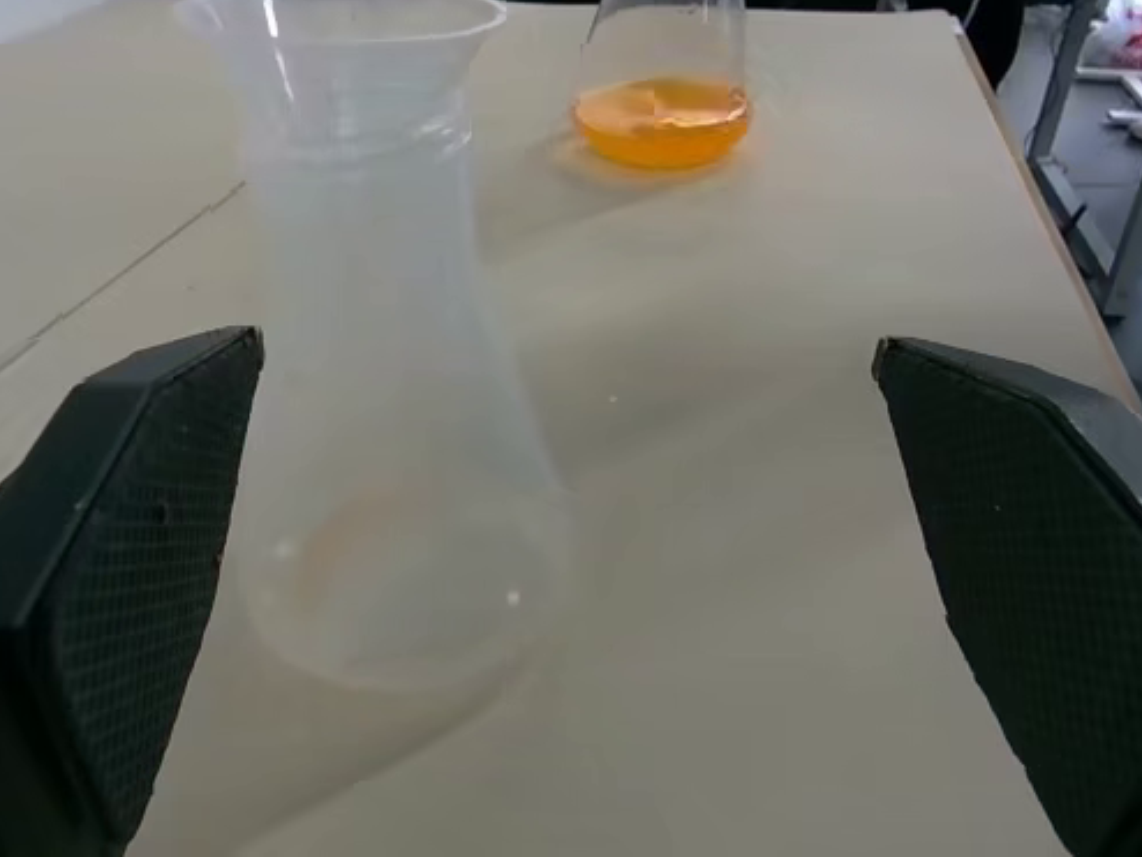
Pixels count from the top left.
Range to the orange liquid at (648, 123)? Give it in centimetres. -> 44 cm
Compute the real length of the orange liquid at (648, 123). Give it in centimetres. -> 9 cm
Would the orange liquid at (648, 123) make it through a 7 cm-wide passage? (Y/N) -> Y
